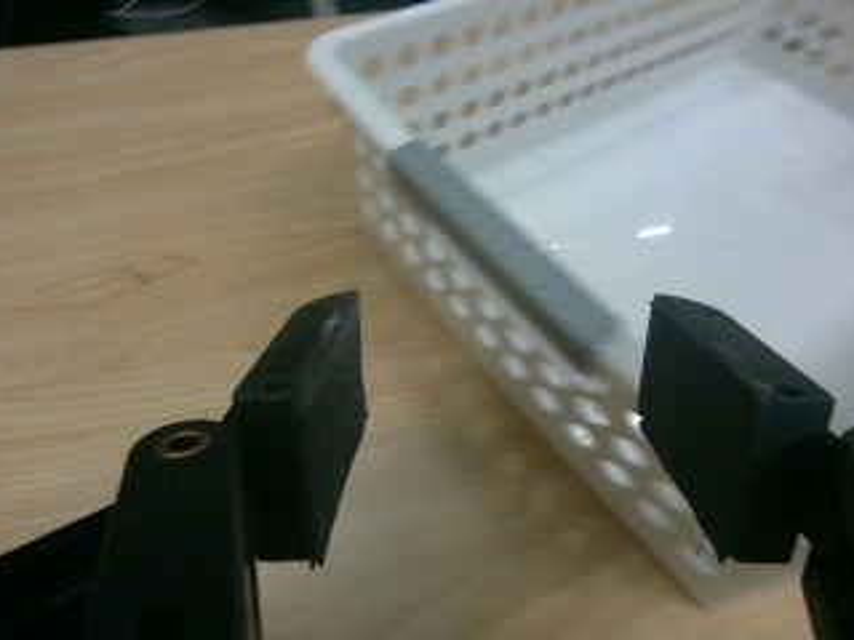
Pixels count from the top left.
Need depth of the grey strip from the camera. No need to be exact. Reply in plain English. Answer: Somewhere near 148 millimeters.
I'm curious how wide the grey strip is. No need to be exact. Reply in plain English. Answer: The grey strip: about 14 millimeters.
